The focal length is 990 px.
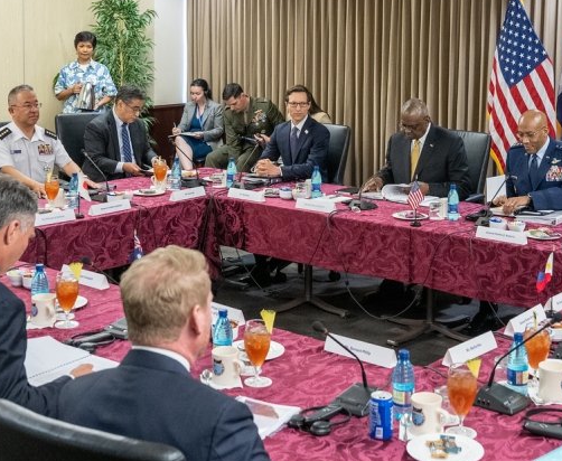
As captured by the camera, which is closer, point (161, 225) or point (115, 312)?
point (115, 312)

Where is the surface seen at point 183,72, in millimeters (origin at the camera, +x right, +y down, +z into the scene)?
(-936, -1516, 9661)

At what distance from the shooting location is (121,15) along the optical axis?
8.98m

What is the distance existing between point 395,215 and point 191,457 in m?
3.40

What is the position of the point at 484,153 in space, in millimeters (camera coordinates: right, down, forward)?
(1176, -444, 5719)

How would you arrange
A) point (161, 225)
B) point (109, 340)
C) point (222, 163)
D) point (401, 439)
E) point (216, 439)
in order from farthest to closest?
point (222, 163) > point (161, 225) > point (109, 340) > point (401, 439) > point (216, 439)

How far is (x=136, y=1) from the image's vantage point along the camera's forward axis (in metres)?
9.34

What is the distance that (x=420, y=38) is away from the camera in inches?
307

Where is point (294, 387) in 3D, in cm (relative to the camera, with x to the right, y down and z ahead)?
(4, 40, 251)

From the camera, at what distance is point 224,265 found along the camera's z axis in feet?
21.5

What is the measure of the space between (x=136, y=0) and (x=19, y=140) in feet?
13.4

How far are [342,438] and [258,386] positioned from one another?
0.40 metres

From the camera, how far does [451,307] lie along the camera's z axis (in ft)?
18.5

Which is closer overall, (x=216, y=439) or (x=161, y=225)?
(x=216, y=439)

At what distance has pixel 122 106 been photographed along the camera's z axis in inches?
245

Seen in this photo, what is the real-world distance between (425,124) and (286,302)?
1.31 m

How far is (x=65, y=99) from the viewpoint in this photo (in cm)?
876

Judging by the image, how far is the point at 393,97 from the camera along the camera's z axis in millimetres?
8051

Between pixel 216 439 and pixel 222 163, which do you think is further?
pixel 222 163

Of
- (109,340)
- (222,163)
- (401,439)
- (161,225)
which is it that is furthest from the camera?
(222,163)

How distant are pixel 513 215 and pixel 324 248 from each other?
3.17 feet

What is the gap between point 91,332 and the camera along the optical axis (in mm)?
2934

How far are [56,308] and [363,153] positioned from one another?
5448 millimetres
